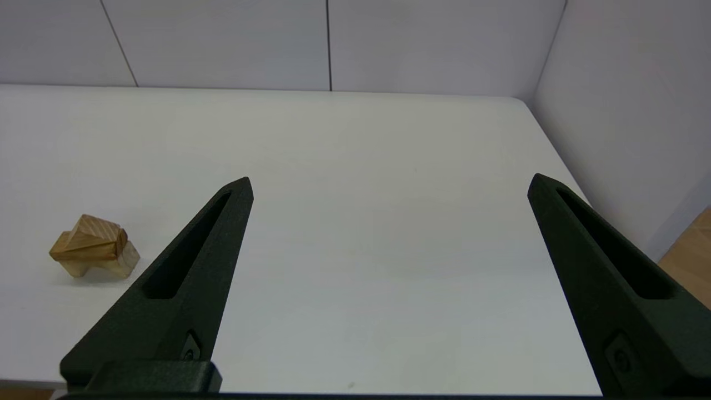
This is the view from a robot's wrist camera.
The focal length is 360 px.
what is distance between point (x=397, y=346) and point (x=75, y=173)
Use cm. About 51.9cm.
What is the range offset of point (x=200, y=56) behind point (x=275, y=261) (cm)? About 28.2cm further away.
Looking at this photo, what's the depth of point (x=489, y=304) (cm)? About 34.8cm from the camera.
